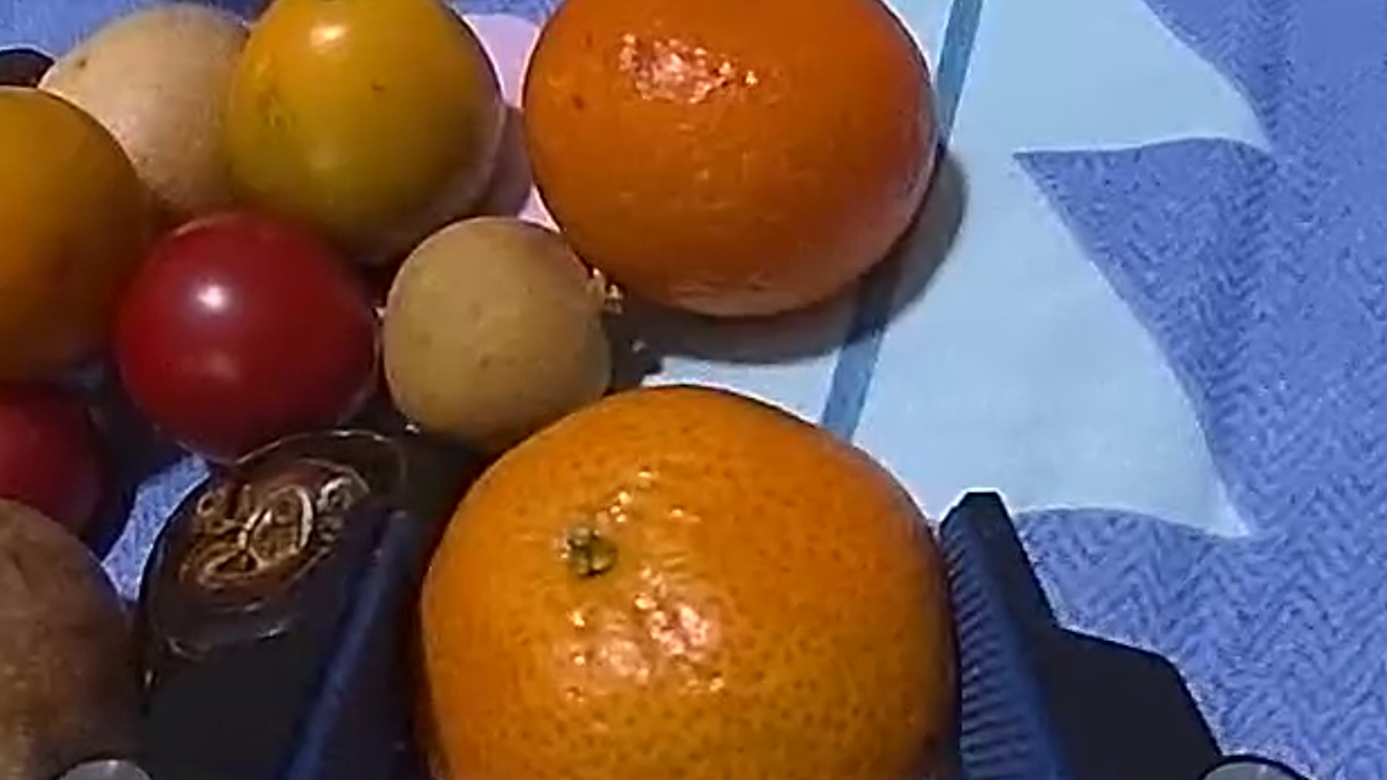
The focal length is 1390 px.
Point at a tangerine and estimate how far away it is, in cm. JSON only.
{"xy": [686, 646], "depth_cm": 9.7}
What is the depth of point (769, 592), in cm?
10.0
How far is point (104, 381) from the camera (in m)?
0.185
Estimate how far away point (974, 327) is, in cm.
15.4
